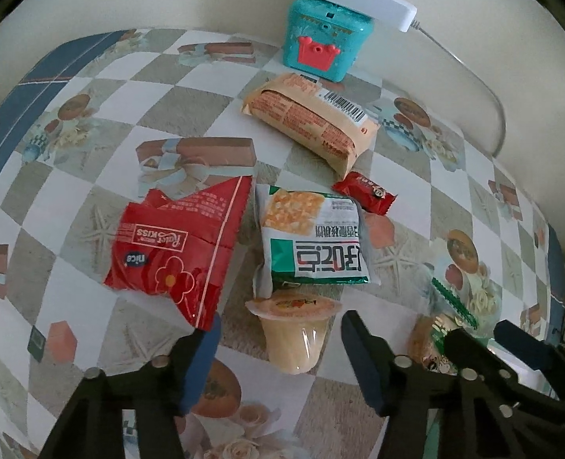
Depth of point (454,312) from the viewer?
Looks like 0.158 metres.
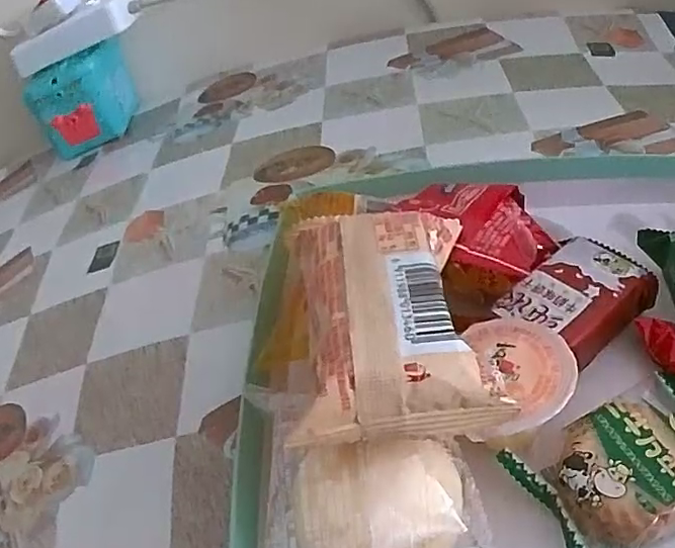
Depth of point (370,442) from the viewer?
Looks like 0.186 metres.
